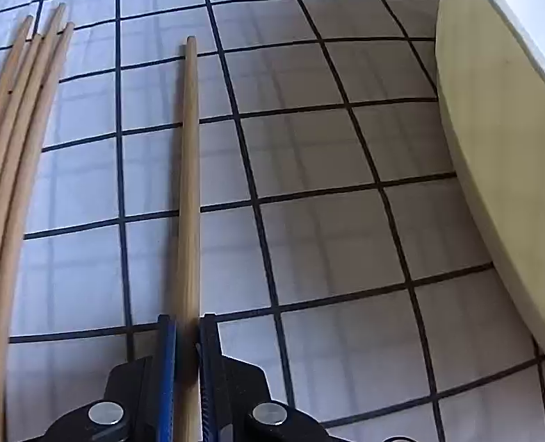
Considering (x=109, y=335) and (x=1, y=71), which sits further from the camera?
(x=1, y=71)

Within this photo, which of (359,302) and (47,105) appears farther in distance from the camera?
(47,105)

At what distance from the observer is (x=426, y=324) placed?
136mm

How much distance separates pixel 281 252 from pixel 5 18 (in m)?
0.21

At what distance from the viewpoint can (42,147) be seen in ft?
0.51

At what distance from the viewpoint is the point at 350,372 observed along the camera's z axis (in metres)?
0.13

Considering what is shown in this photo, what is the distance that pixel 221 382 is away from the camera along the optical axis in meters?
0.09

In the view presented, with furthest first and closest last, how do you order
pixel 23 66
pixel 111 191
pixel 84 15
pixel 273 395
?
pixel 84 15 → pixel 23 66 → pixel 111 191 → pixel 273 395

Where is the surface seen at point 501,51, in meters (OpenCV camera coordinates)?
(0.062, -0.043, 0.093)

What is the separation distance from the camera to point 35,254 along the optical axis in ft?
0.45

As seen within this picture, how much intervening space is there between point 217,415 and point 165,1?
0.20 m

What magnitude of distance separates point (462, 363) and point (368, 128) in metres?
0.10

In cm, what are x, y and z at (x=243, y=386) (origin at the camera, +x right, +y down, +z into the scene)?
(-0.5, 3.7, 9.1)

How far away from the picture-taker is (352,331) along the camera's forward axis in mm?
134

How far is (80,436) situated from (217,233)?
0.09 m

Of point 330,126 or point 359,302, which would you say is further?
point 330,126

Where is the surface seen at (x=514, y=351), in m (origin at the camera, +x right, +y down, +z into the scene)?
(0.090, 0.045, 0.133)

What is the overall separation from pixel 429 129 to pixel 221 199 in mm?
94

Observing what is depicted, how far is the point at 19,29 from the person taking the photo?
0.19m

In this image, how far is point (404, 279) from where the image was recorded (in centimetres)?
14.2

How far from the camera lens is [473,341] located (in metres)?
0.13

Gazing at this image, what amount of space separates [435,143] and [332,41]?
69 millimetres

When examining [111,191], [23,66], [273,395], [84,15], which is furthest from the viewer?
[84,15]
